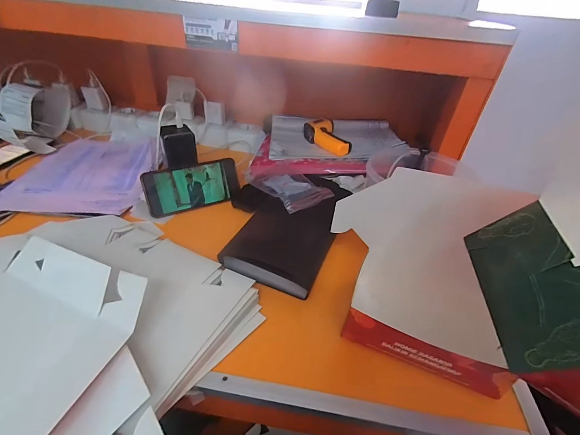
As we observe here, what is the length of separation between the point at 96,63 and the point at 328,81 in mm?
599

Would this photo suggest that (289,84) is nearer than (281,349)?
No

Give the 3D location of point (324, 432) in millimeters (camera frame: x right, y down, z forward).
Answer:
(40, 248, 348)

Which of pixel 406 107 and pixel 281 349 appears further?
pixel 406 107

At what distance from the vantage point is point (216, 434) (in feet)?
2.730

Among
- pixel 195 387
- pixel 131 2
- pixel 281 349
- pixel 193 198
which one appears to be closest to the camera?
pixel 195 387

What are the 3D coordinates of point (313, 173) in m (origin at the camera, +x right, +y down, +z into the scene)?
(0.047, -0.087, 0.596)

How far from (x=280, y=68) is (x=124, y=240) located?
2.020 feet

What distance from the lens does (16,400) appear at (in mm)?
283

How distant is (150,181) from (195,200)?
82 mm

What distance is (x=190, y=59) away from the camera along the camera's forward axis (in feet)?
2.595

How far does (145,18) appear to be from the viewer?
69.5 cm

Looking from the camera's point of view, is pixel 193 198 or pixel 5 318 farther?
pixel 193 198

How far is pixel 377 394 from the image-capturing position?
0.342 m

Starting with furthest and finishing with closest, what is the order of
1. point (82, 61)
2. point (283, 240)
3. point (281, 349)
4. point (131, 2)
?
point (82, 61), point (131, 2), point (283, 240), point (281, 349)

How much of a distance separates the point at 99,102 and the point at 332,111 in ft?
2.041

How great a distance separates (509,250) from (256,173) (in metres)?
0.458

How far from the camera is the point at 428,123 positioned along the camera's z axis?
2.180ft

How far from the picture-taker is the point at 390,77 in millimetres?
703

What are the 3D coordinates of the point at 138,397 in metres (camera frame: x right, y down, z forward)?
(-0.138, 0.164, 0.274)

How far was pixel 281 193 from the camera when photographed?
529 millimetres

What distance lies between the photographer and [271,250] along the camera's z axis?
44.4 centimetres

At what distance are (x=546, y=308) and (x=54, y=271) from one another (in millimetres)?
469
